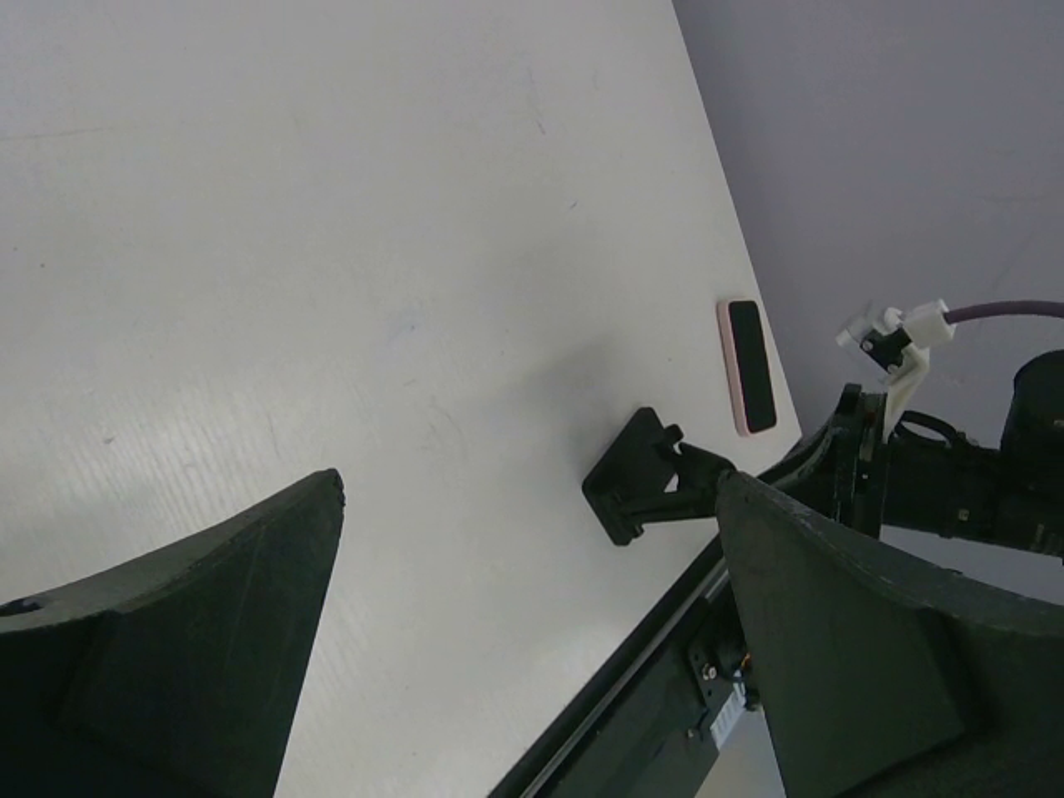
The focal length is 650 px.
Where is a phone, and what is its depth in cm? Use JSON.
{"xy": [737, 315], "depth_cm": 70.9}
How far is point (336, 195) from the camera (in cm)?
39.9
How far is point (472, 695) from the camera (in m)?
0.428
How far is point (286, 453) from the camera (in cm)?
36.0
